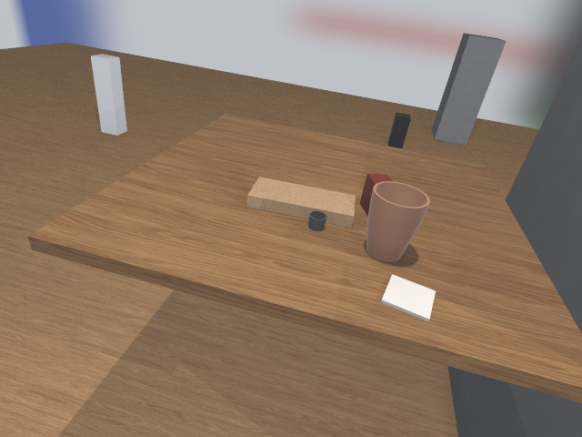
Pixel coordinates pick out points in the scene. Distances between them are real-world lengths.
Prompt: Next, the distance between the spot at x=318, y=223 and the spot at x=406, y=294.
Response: ~19.6 cm

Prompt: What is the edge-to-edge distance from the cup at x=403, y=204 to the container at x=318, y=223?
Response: ~7.6 cm

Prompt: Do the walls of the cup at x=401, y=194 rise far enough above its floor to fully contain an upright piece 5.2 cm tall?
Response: yes

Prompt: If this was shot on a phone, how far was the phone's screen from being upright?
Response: ~31°

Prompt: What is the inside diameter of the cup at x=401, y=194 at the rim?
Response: ~8.1 cm

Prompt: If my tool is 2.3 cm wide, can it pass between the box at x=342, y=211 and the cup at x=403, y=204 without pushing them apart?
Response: yes

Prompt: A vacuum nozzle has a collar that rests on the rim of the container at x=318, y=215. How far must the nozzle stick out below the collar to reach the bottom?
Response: ~2.0 cm

